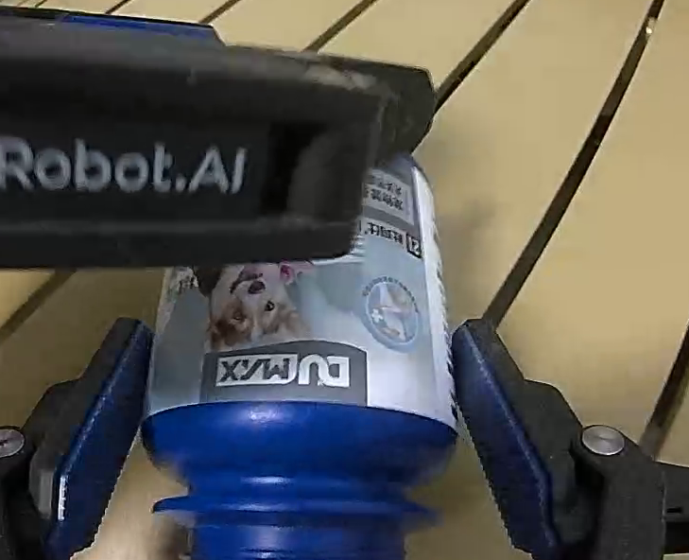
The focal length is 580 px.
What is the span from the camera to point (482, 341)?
10.8 centimetres

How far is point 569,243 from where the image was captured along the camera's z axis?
17.1 cm

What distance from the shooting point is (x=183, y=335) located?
10.0 cm

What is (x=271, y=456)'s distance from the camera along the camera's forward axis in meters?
0.087

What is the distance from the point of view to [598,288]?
163mm

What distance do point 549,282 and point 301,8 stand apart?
165mm

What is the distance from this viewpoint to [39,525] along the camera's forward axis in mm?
68

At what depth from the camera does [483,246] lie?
6.85 inches

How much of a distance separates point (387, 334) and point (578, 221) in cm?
10.5

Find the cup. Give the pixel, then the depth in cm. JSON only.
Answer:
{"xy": [312, 344], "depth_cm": 9.3}

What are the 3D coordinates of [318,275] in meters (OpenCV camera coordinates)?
(-0.004, -0.001, 0.100)

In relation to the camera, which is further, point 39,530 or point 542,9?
point 542,9

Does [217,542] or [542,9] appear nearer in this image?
[217,542]

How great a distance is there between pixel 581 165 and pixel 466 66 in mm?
65

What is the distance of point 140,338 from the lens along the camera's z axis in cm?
10.5

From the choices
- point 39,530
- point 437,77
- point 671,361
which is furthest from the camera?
point 437,77

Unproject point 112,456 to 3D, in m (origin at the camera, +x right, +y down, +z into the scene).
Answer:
(-0.038, 0.031, 0.090)

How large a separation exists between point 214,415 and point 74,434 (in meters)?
0.022
